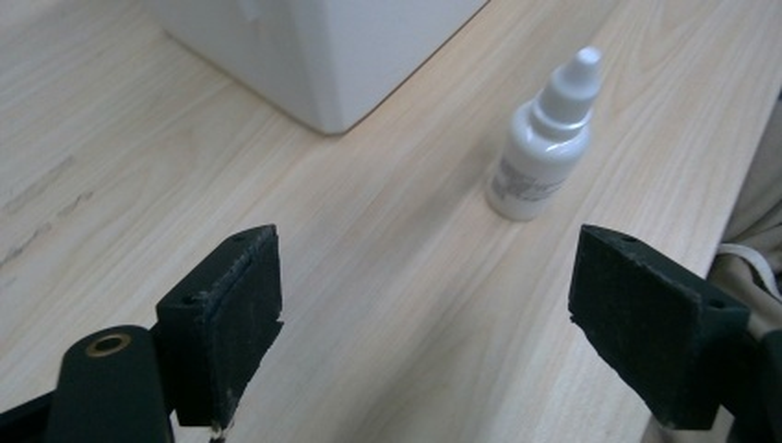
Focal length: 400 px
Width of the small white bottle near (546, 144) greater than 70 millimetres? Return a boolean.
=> False
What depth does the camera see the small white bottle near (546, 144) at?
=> 14.6 centimetres.
